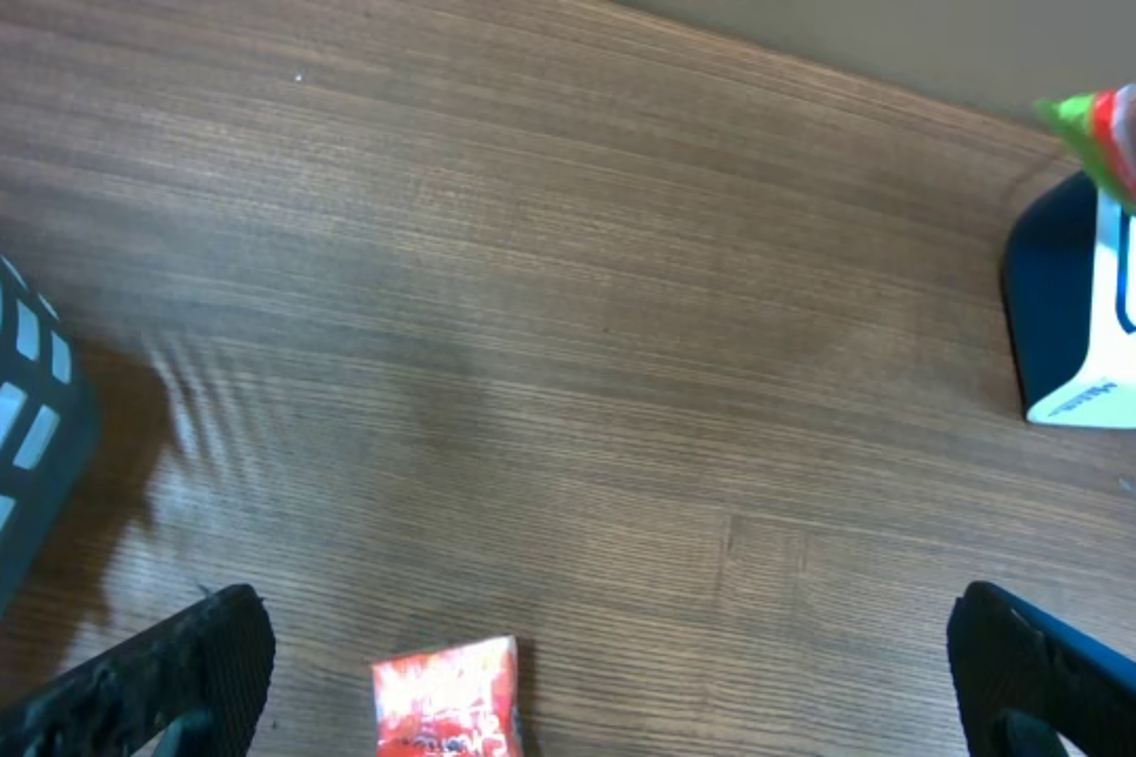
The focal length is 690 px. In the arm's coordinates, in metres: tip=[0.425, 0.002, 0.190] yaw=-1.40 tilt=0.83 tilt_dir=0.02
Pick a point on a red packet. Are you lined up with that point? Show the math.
Red packet: at (447, 690)
Where the gripper would land, going straight down: (529, 630)
Error right in the image: about -0.029 m
Error up in the image: about -0.020 m
Image right, in the arm's axes = (cos(yaw), sin(yaw)) = (cos(-1.40), sin(-1.40)) = (0.170, -0.985)
Image up, in the arm's axes = (-sin(yaw), cos(yaw)) = (0.985, 0.170)
Move = error right * image right + error up * image up = -0.029 * (0.170, -0.985) + (-0.020) * (0.985, 0.170) = (-0.025, 0.025) m
New position = tip + move = (0.425, 0.002) + (-0.025, 0.025) = (0.400, 0.027) m
Distance to move = sqrt((-0.025)^2 + 0.025^2) = 0.035 m
Lined up (within 0.02 m)? 0.035 >= 0.02, so no
